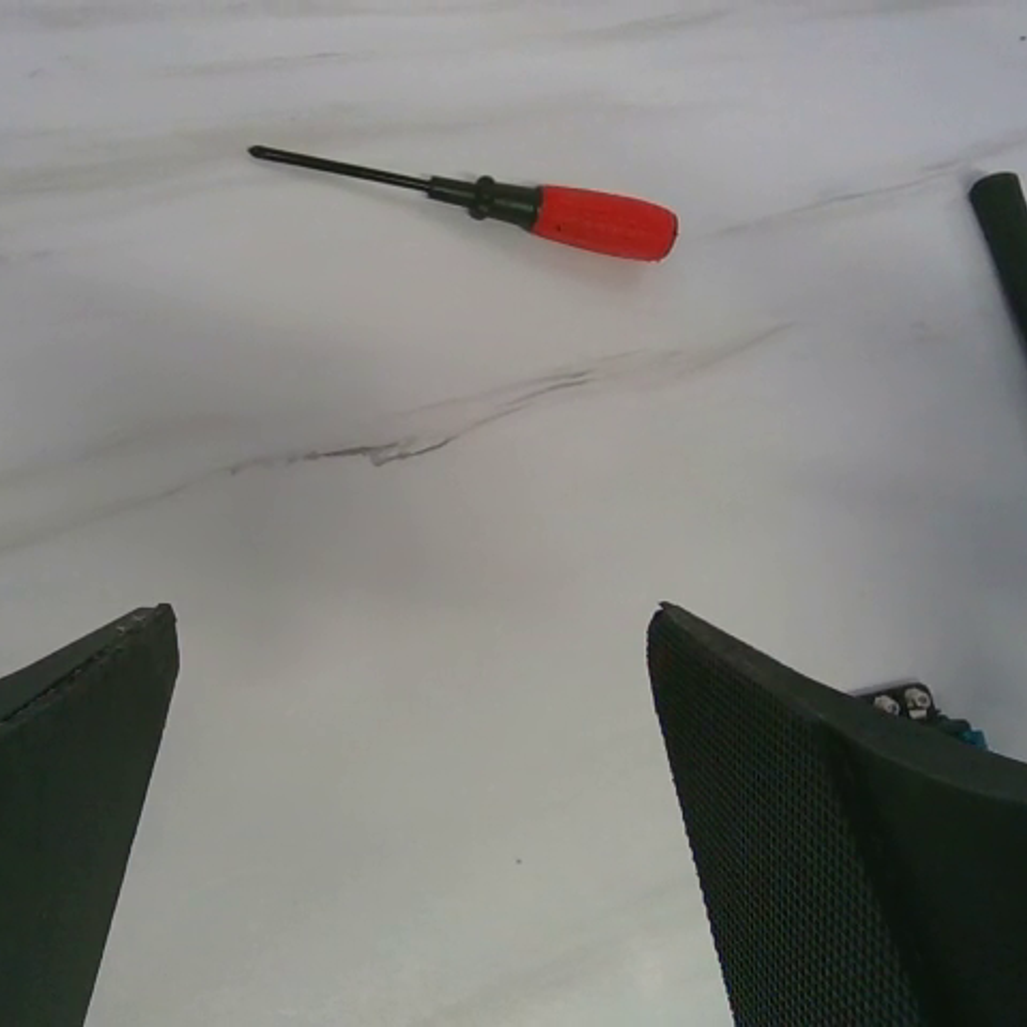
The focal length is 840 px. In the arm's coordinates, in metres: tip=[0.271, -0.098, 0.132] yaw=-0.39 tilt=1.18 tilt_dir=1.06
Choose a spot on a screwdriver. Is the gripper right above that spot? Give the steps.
Screwdriver: pixel (604, 223)
Going straight down, the gripper lands at: (281, 680)
Gap right in the image ~ 0.114 m
Gap up in the image ~ 0.175 m
Image right, in the arm's axes = (cos(yaw), sin(yaw)) = (cos(-0.39), sin(-0.39)) = (0.925, -0.380)
Image up, in the arm's axes = (-sin(yaw), cos(yaw)) = (0.380, 0.925)
Move = gap right * image right + gap up * image up = 0.114 * (0.925, -0.380) + 0.175 * (0.380, 0.925) = (0.172, 0.119) m
Target = tip + move = (0.271, -0.098) + (0.172, 0.119) = (0.443, 0.021) m
Length of the move = sqrt(0.172**2 + 0.119**2) = 0.209 m
Lined up (within 0.02 m)? 0.209 >= 0.02, so no
